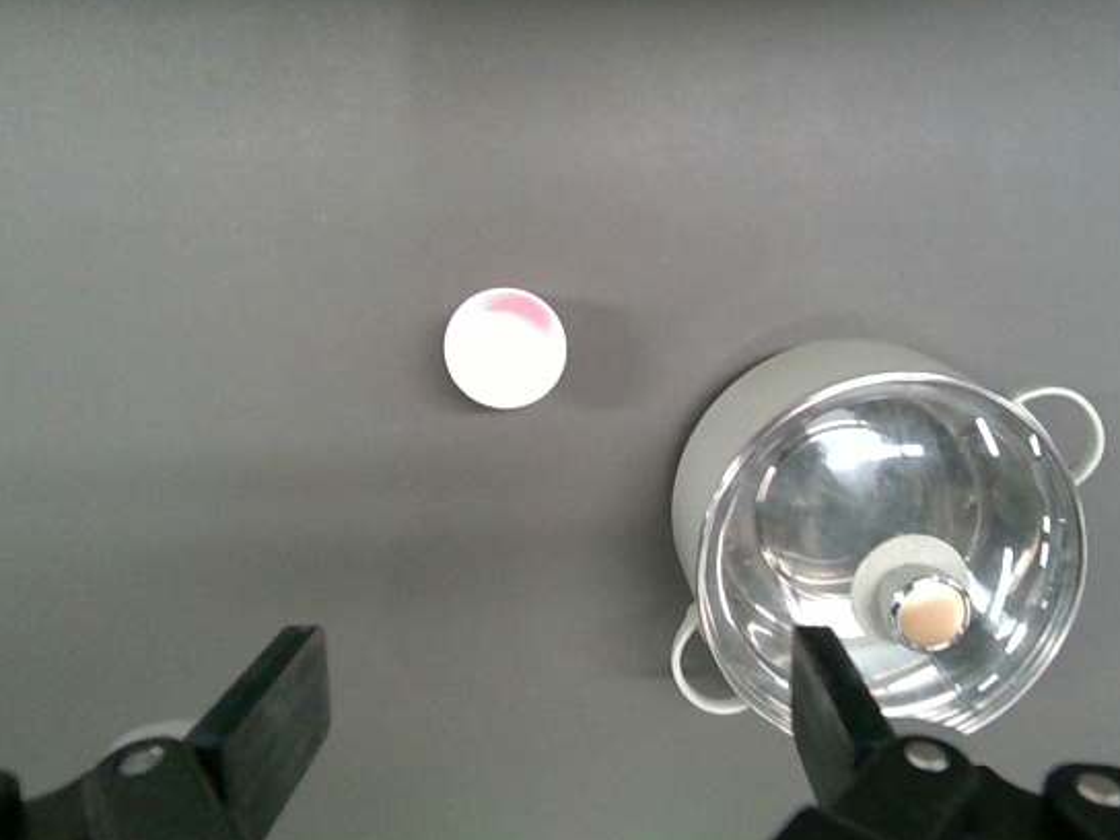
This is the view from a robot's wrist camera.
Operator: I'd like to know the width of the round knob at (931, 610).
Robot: 3.9 cm
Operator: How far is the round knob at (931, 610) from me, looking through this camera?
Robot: 42.5 cm
